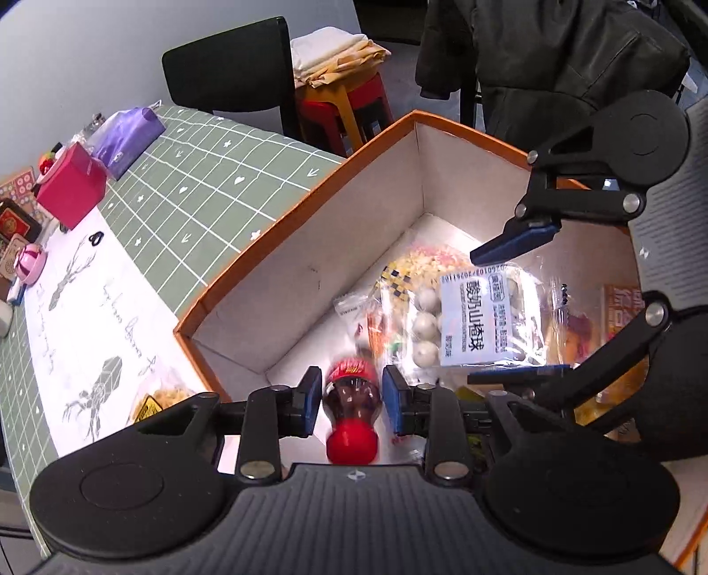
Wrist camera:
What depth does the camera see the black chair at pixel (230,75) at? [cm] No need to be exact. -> approximately 50 centimetres
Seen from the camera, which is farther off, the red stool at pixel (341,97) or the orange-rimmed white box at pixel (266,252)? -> the red stool
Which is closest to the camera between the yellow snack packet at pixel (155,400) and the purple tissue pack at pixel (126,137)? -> the yellow snack packet
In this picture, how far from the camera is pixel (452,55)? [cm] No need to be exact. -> approximately 54 centimetres
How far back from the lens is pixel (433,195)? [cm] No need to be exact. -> approximately 27 centimetres
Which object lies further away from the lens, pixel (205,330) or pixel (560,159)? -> pixel (205,330)
